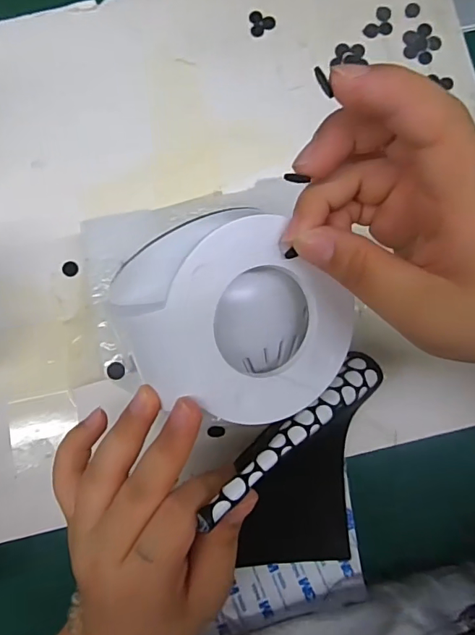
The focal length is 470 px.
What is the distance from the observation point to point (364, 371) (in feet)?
0.814

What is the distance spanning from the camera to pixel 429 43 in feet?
1.104

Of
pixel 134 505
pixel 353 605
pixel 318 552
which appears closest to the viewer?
pixel 134 505

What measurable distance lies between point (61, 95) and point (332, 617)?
375mm

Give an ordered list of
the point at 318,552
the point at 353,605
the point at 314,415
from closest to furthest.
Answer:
the point at 314,415 → the point at 353,605 → the point at 318,552

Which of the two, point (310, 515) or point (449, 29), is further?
point (449, 29)

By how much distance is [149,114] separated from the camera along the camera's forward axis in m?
0.339

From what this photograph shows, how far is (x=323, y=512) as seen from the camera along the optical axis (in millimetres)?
296

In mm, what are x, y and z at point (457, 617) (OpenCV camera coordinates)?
(110, 149, 237)

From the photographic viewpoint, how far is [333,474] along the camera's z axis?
298mm

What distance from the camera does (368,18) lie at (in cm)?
33.8

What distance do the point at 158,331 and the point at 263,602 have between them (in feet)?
0.643

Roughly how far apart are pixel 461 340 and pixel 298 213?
7.7 centimetres

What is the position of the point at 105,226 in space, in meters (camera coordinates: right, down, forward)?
(-0.079, -0.054, 0.284)

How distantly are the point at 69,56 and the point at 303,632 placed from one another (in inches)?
15.54

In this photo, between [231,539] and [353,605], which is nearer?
[231,539]

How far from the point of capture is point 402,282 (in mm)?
169

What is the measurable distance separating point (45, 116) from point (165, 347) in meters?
0.234

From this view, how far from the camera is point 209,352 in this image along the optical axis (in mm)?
190

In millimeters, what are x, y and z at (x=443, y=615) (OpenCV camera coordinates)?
(104, 150, 239)

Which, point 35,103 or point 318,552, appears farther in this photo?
point 35,103

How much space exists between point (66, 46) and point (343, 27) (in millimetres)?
196

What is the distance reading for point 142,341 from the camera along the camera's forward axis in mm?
198
